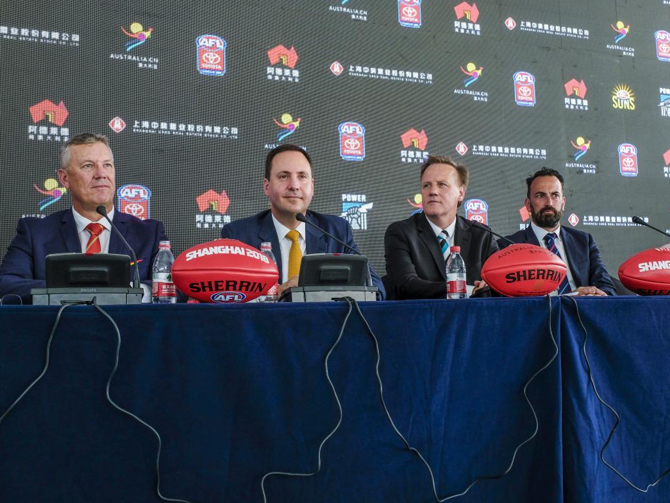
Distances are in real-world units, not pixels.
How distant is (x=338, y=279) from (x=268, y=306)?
228 millimetres

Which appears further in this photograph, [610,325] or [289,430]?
[610,325]

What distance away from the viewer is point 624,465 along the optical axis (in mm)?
1276

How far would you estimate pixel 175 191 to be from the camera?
107 inches

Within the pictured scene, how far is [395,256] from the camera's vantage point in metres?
2.32

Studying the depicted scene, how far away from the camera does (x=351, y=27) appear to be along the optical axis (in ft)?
10.0

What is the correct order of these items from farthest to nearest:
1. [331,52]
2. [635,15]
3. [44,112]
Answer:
[635,15] > [331,52] > [44,112]

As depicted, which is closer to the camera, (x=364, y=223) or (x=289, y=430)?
(x=289, y=430)

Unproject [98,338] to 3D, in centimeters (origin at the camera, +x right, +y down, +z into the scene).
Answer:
(-40, 15, 98)

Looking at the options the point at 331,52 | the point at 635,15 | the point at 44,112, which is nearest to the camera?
the point at 44,112

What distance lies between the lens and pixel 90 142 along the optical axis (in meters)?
2.12

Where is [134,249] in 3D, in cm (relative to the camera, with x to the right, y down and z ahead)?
(-71, -1, 206)

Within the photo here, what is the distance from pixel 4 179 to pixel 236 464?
2038 mm

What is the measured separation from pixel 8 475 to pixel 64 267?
37 centimetres

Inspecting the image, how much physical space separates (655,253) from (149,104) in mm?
2191

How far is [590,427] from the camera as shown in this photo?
1227mm

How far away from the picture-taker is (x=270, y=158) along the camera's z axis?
219 centimetres

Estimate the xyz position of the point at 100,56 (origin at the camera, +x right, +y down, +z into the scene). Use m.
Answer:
(-1.07, -0.89, 2.65)

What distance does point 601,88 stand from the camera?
3.45 metres

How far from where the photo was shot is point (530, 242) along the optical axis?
2.66m

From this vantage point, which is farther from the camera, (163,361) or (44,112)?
(44,112)

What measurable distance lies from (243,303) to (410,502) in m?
0.50

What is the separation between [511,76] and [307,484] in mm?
2872
